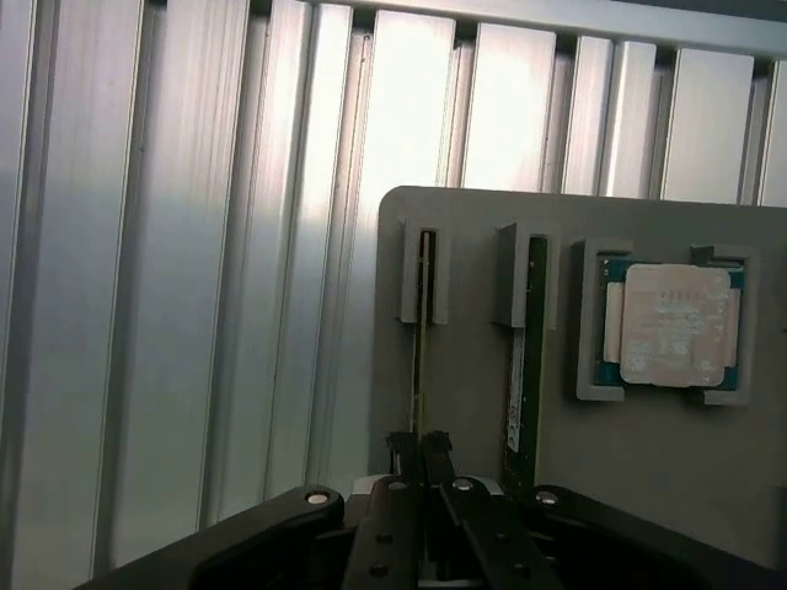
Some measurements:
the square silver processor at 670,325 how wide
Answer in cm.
Approx. 3.9 cm.

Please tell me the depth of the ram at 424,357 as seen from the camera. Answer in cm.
Approx. 17.4 cm.

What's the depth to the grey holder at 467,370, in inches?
Approx. 7.1 in.

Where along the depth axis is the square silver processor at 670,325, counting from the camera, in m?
Approx. 0.170 m.

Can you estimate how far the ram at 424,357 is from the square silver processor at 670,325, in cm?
Approx. 8.8 cm.

